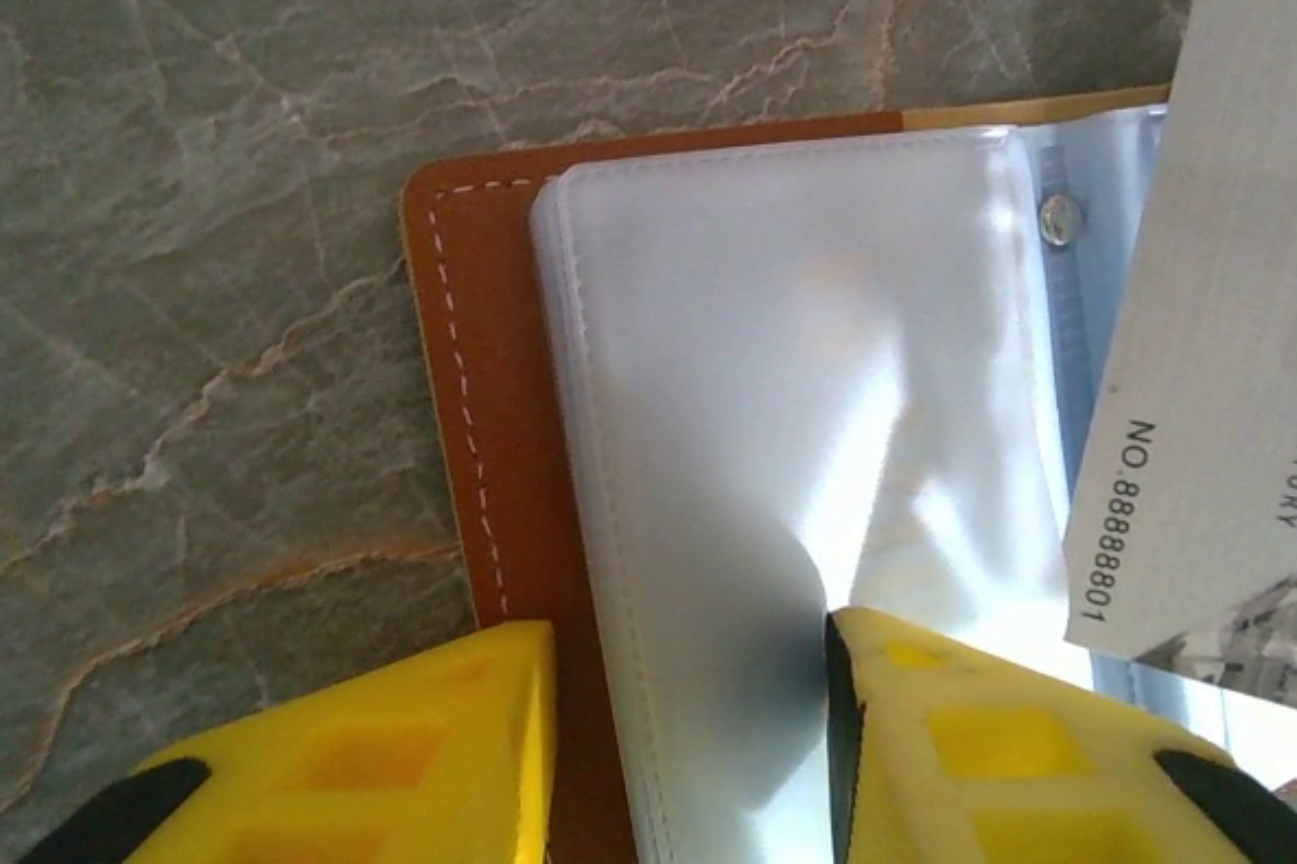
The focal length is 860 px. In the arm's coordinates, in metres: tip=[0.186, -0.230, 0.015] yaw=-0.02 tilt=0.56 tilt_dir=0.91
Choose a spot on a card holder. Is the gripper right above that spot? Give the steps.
Card holder: pixel (827, 348)
Where the gripper would land: (700, 659)
Gap right in the image ≈ 0.013 m
Gap up in the image ≈ 0.033 m
Image right, in the arm's axes = (cos(yaw), sin(yaw)) = (cos(-0.02), sin(-0.02)) = (1.000, -0.020)
Image up, in the arm's axes = (-sin(yaw), cos(yaw)) = (0.020, 1.000)
Move = gap right * image right + gap up * image up = 0.013 * (1.000, -0.020) + 0.033 * (0.020, 1.000) = (0.014, 0.033) m
New position = tip + move = (0.186, -0.230) + (0.014, 0.033) = (0.200, -0.197) m
Length of the move = sqrt(0.014^2 + 0.033^2) = 0.036 m
Lined up (within 0.02 m)? 0.036 >= 0.02, so no
